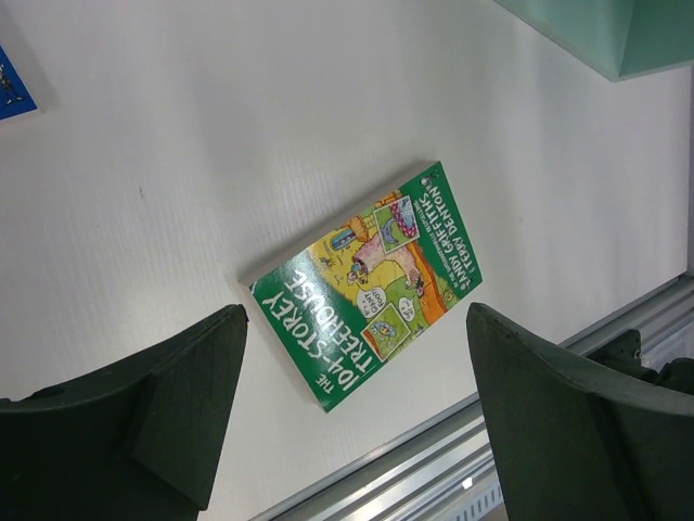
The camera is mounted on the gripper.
**Printing this photo line by line beginning at the top, would the green book at <348, 299> start printing earlier than the blue book at <20, 105>?**
No.

**Held up as a printed transparency and seen from its printed side, which side of the blue book at <20, 105> would the green book at <348, 299> be on, left or right?**
Right.

**To push the blue book at <20, 105> toward the green book at <348, 299>, which side of the blue book at <20, 105> does my hand go on, left or right, from the camera's view?**
Left.

**Reading the photo as a north-up map, which of the blue book at <20, 105> or the green book at <348, 299> would you reach first when walking in from its southern edge?**
The green book.

